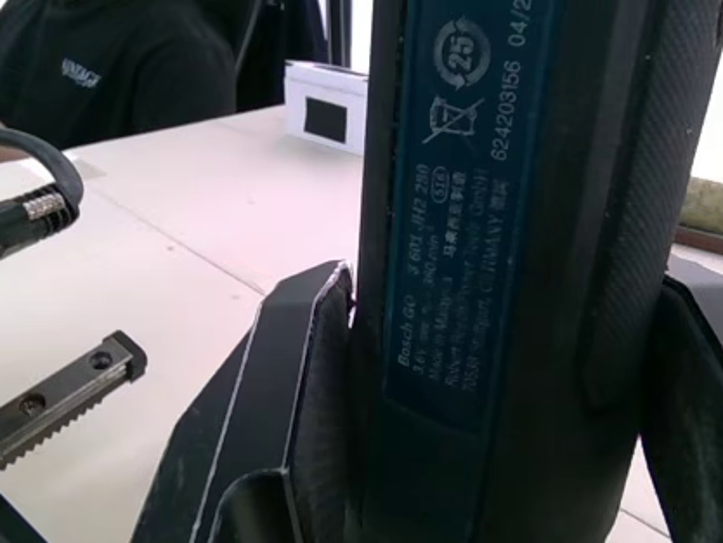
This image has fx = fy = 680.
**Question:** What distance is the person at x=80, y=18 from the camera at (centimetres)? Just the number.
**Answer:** 93.0

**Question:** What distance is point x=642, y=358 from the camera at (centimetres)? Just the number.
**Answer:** 7.5

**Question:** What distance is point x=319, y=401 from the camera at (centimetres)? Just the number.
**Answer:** 7.1

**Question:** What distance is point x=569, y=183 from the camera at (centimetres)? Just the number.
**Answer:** 6.2

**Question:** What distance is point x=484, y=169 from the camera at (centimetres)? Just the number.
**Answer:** 6.3

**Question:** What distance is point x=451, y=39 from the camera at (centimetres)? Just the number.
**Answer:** 6.2

